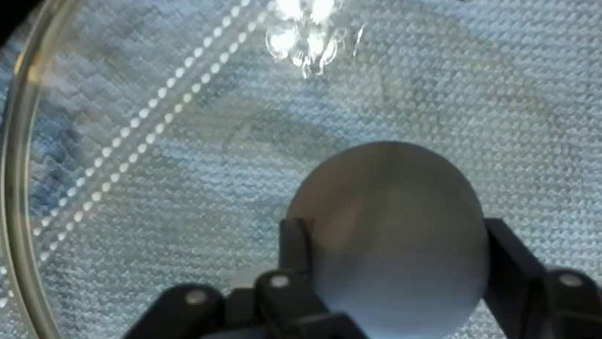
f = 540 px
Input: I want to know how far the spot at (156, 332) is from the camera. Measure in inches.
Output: Around 4.1 in
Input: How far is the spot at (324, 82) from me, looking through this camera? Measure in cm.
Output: Around 22.9 cm
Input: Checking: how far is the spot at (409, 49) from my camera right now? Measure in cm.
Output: Around 23.1 cm
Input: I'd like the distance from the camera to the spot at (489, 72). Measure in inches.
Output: Around 9.3 in
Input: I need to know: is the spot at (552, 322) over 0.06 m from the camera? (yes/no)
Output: Yes
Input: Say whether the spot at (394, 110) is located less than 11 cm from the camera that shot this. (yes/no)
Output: No
